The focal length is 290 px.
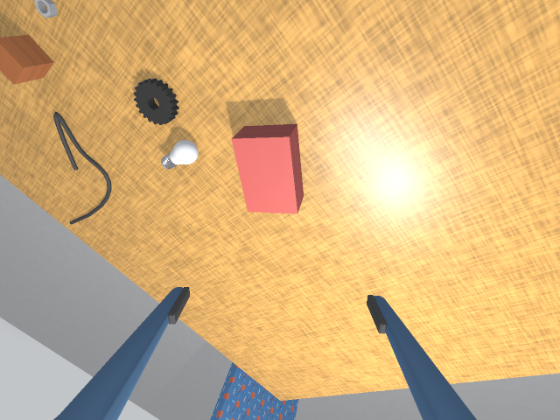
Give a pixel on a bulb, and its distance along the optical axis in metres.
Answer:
(180, 155), 0.328 metres

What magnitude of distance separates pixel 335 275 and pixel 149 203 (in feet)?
0.952

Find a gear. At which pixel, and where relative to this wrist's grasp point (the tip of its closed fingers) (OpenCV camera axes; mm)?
(150,105), offset (-143, -150, 204)

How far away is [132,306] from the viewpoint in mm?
2454

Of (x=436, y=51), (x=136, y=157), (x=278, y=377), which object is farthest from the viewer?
(x=278, y=377)

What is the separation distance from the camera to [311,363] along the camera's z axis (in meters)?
0.566

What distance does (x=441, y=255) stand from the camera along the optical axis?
1.149 ft

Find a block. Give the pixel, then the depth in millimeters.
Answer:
(269, 168), 297 millimeters

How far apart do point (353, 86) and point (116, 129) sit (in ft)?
0.950

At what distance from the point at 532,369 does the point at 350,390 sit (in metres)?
0.310

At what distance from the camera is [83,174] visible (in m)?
0.425

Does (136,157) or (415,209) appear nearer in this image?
(415,209)

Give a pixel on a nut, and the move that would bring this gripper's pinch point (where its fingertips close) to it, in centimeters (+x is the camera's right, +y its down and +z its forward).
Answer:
(45,11), offset (-24.0, -23.8, 18.1)

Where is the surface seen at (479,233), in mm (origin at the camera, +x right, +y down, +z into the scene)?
(221, 26, 322)

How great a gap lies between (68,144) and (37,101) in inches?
2.37

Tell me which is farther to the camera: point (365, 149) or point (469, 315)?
point (469, 315)

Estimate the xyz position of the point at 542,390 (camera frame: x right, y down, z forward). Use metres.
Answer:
(1.604, 1.102, 1.769)

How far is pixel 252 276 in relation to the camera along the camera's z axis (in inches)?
18.18

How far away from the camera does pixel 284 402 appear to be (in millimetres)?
1467

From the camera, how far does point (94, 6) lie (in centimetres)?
28.7

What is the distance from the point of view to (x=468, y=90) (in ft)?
0.817
